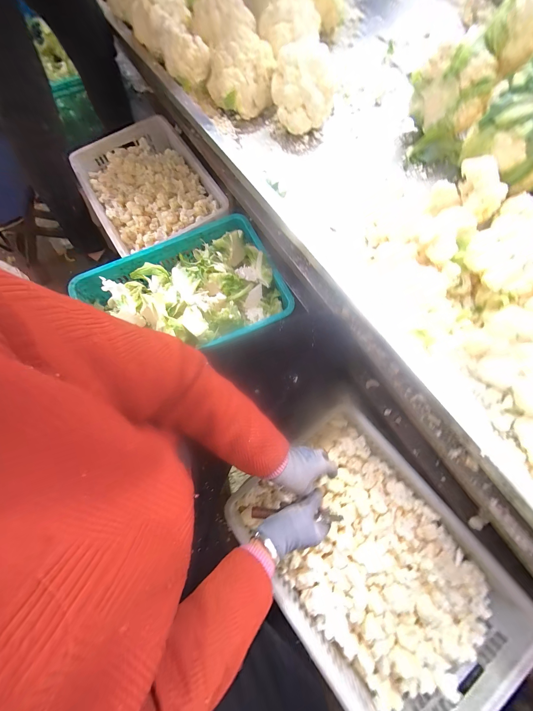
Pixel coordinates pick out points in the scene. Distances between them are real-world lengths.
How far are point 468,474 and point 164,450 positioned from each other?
18.40 inches

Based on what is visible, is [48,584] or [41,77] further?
[41,77]

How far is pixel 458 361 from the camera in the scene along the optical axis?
0.467m

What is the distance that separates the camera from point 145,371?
23.5 cm

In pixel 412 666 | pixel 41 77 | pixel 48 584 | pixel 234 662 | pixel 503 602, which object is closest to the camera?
pixel 48 584

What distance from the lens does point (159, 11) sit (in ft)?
1.973

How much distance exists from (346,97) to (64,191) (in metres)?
0.888

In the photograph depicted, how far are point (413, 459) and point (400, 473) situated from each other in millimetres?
43

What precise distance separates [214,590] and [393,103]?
111.1 cm

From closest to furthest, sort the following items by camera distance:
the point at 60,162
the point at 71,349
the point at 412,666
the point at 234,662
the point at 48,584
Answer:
the point at 48,584 < the point at 71,349 < the point at 234,662 < the point at 412,666 < the point at 60,162

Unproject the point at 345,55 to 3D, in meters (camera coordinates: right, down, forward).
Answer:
(0.236, -0.900, 0.748)

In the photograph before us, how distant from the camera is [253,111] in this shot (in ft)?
2.159

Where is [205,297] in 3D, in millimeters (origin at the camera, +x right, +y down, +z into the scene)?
(-157, -151, 648)

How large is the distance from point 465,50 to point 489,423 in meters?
0.733

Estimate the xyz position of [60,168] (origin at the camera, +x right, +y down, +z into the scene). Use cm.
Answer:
(-59.8, -54.6, 72.6)

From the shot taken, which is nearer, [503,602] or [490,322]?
[490,322]

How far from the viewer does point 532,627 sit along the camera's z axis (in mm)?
444

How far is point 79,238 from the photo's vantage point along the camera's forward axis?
956mm

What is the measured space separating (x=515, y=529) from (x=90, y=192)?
1.288m

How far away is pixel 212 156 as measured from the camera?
0.646m

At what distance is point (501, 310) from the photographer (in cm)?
44.5

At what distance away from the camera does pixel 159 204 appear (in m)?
0.767

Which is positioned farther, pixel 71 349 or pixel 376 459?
pixel 376 459
